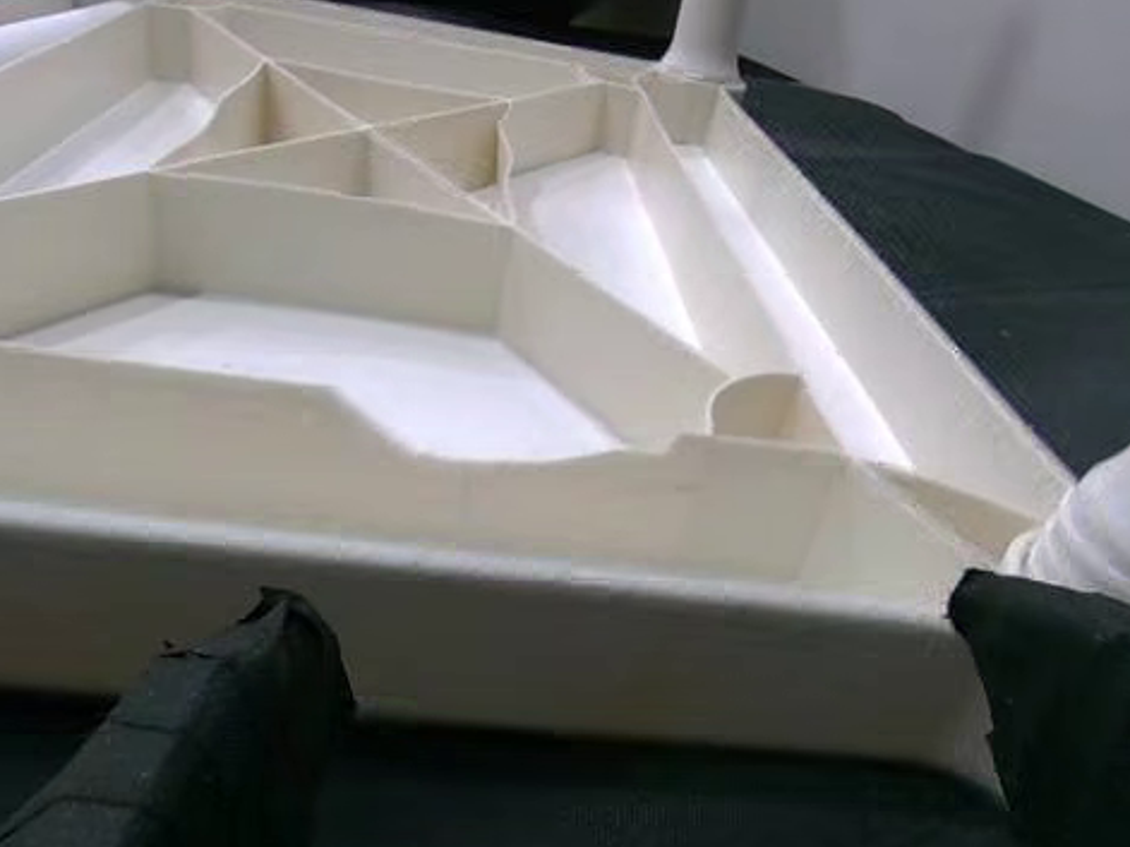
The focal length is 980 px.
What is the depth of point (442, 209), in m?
0.260
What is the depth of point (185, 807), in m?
0.067
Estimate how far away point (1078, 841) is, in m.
0.080
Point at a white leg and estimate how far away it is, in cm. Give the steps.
Position in the image: (706, 44)
Edge pixels: (679, 20), (741, 26)
Size in pixels = √((741 - 679)² + (26 - 20)²) = 62 px
Actual size ≈ 3.2 cm
Depth = focal length · actual size / size in pixels = 980 · 3.2 / 62 = 50.6 cm
